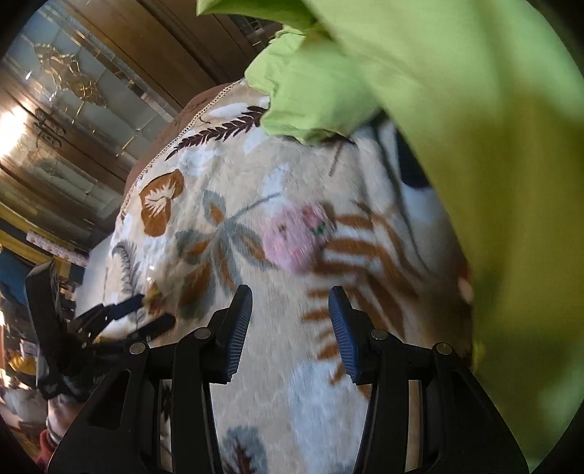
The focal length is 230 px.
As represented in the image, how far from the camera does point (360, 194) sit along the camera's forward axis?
0.170 m

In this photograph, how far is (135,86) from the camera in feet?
1.938

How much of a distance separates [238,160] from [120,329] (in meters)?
0.318

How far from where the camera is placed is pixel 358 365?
0.066 meters

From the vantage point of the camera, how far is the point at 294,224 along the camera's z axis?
0.163 m

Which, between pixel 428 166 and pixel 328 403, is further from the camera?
pixel 328 403

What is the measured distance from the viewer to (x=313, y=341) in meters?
0.153

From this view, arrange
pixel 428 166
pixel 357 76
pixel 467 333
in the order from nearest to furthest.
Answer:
pixel 428 166 < pixel 467 333 < pixel 357 76

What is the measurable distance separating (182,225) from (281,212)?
0.500 ft

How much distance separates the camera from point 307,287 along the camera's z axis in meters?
0.170

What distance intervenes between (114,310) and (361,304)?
10.30 inches

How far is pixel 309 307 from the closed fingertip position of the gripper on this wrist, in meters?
0.040

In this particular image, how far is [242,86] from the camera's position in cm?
29.2

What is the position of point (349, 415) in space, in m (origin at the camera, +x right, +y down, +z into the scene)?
(0.043, 0.129, 0.121)

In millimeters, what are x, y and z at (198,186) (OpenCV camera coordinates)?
(-123, -70, 279)

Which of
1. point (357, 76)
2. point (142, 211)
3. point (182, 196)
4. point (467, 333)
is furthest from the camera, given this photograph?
point (142, 211)

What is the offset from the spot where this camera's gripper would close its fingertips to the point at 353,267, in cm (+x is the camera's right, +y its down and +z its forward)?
(4.4, -1.6, 2.7)

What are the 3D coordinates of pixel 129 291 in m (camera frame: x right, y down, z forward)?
(-0.248, 0.082, 0.277)

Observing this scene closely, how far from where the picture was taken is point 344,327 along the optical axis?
0.087 metres

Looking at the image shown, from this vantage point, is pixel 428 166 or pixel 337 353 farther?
pixel 337 353

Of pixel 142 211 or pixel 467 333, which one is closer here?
pixel 467 333

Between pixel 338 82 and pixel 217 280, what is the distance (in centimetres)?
20.2

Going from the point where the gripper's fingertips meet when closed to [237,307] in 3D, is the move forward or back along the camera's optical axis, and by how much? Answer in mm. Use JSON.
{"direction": "back", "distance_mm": 32}

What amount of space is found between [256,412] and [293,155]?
0.247m

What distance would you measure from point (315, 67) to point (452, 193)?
138 millimetres

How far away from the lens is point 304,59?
0.136 meters

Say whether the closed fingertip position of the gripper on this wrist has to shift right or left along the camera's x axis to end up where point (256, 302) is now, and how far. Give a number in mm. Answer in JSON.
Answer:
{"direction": "left", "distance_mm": 30}
